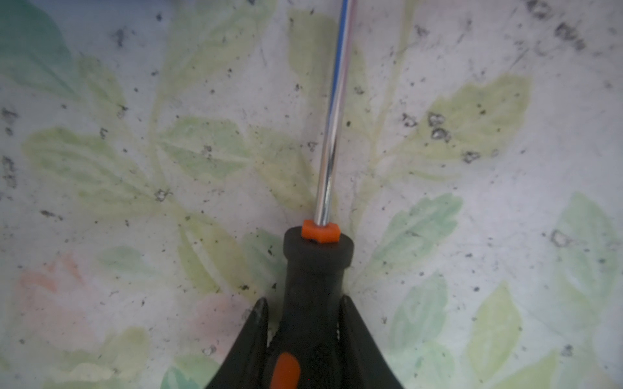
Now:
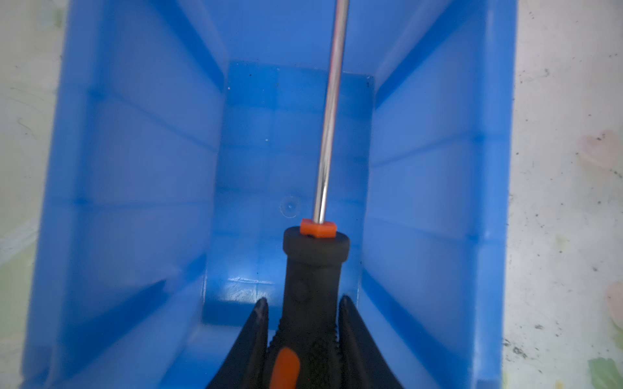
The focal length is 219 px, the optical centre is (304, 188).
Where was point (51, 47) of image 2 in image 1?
out of view
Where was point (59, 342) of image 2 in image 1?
out of view
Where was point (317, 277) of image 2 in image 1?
moved
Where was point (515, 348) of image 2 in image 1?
[561, 25]
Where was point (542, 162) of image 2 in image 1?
out of view
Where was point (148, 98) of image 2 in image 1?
out of view
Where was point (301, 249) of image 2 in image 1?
moved
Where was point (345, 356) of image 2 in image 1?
on the gripper
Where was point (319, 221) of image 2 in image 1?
moved
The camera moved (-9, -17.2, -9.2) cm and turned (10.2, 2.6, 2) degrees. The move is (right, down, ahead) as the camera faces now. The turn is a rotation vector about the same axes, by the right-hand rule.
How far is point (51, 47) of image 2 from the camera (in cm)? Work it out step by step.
In image 1: out of view, so can't triangulate
Depth by eye ≈ 18.1 cm
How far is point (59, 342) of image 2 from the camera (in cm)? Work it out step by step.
In image 1: out of view, so can't triangulate
Depth by eye ≈ 6.9 cm
